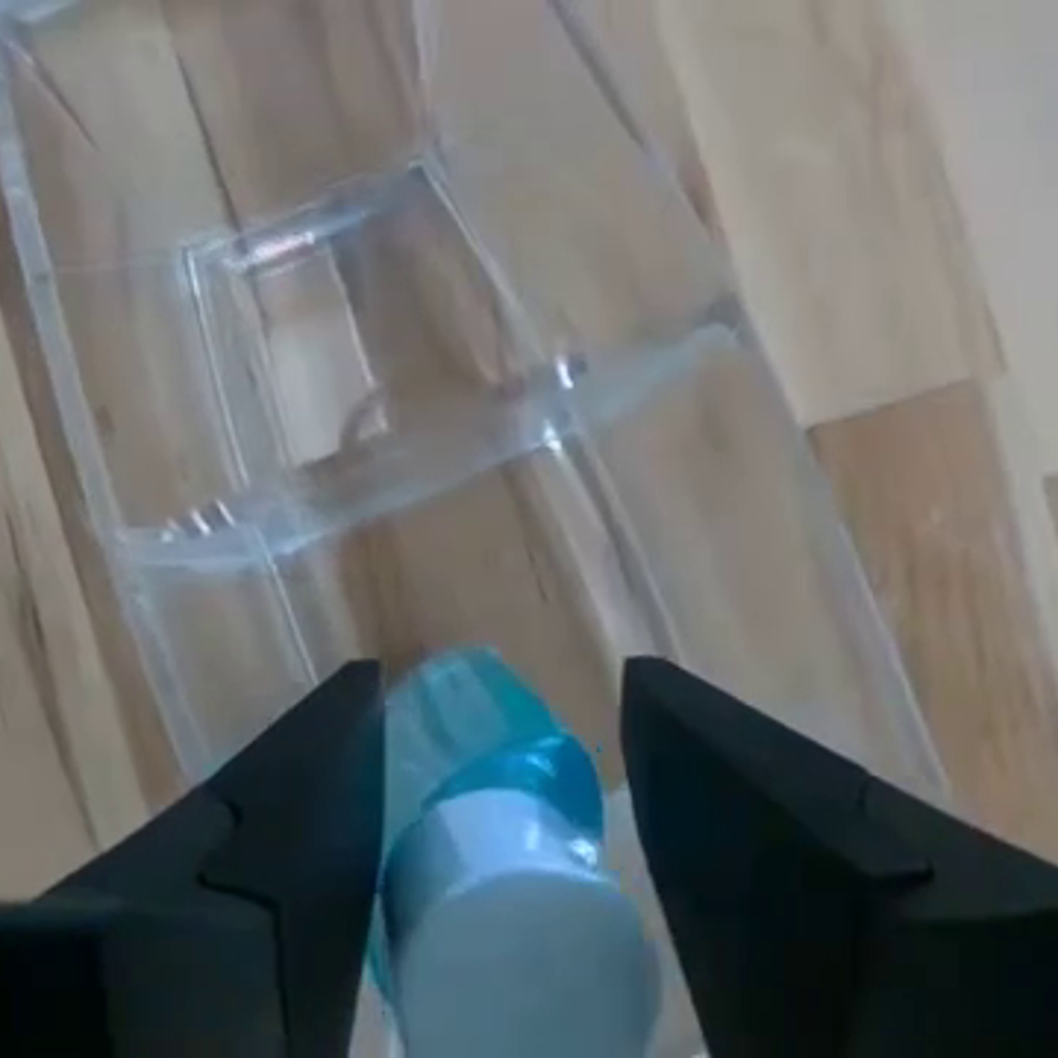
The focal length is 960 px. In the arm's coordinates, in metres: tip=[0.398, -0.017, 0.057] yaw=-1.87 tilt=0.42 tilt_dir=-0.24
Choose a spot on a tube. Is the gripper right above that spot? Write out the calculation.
Tube: at (483, 839)
Spot straight below the gripper: (494, 652)
Error right in the image ≈ -0.005 m
Error up in the image ≈ -0.011 m
Image right, in the arm's axes = (cos(yaw), sin(yaw)) = (cos(-1.87), sin(-1.87)) = (-0.295, -0.956)
Image up, in the arm's axes = (-sin(yaw), cos(yaw)) = (0.956, -0.295)
Move = error right * image right + error up * image up = -0.005 * (-0.295, -0.956) + (-0.011) * (0.956, -0.295) = (-0.009, 0.008) m
New position = tip + move = (0.398, -0.017) + (-0.009, 0.008) = (0.389, -0.009) m
Length of the move = sqrt((-0.009)^2 + 0.008^2) = 0.012 m
Lined up (within 0.02 m)? 0.012 < 0.02, so yes
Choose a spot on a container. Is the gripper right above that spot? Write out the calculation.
Container: at (354, 386)
Spot straight below the gripper: (494, 652)
Error right in the image ≈ -0.026 m
Error up in the image ≈ 0.048 m
Image right, in the arm's axes = (cos(yaw), sin(yaw)) = (cos(-1.87), sin(-1.87)) = (-0.295, -0.956)
Image up, in the arm's axes = (-sin(yaw), cos(yaw)) = (0.956, -0.295)
Move = error right * image right + error up * image up = -0.026 * (-0.295, -0.956) + 0.048 * (0.956, -0.295) = (0.054, 0.011) m
New position = tip + move = (0.398, -0.017) + (0.054, 0.011) = (0.452, -0.006) m
Length of the move = sqrt(0.054^2 + 0.011^2) = 0.055 m
Lined up (within 0.02 m)? 0.055 >= 0.02, so no
